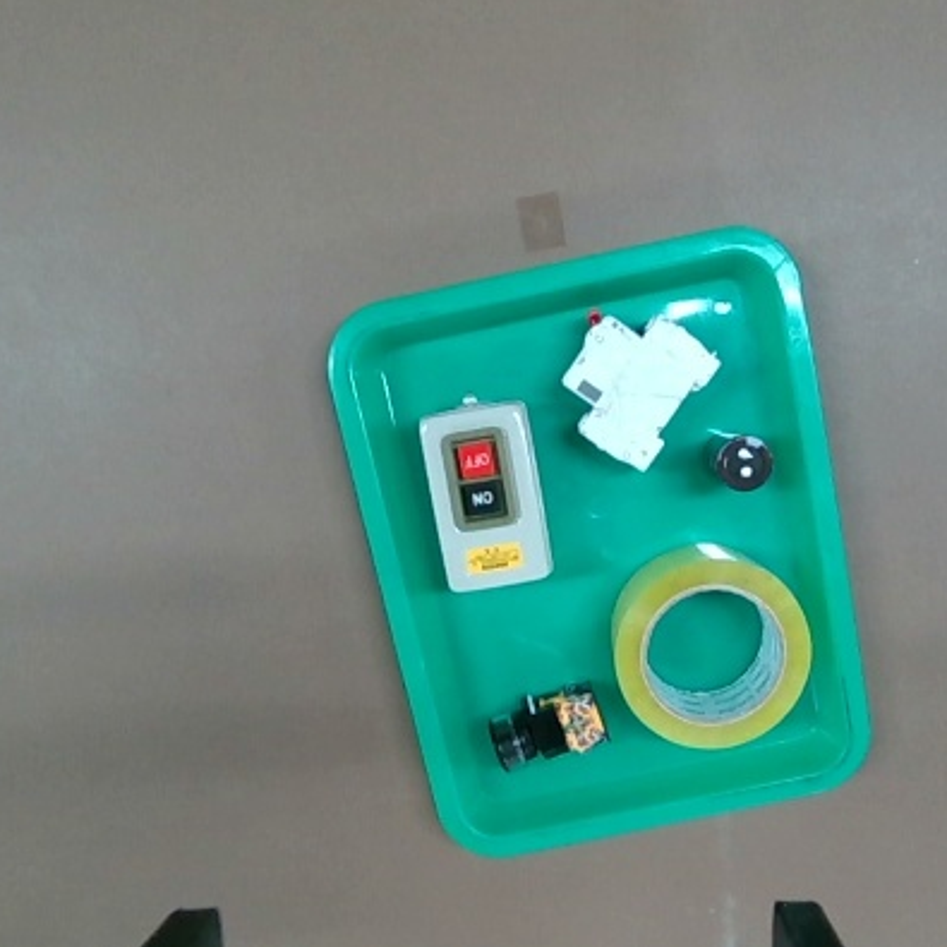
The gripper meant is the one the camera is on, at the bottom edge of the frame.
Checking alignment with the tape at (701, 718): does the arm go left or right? To line up with the tape at (701, 718), the gripper must shift right.
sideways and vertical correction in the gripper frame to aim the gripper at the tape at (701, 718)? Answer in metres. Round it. Aligning the claw with the tape at (701, 718) in gripper coordinates takes 0.09 m to the right and 0.05 m down.
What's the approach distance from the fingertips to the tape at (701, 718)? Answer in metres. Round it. In the gripper's forward direction, the gap from the tips to the tape at (701, 718) measures 0.37 m.
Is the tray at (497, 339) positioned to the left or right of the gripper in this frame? From the hand's current position, the tray at (497, 339) is to the left.
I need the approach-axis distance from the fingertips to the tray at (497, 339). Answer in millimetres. Ignoring sideways offset, the tray at (497, 339) is ahead of the fingertips along the gripper's pointing direction by 383 mm.
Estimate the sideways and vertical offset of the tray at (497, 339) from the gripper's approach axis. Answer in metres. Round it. To line the gripper up with the tray at (497, 339) in its own frame, it should move 0.03 m to the left and 0.16 m up.
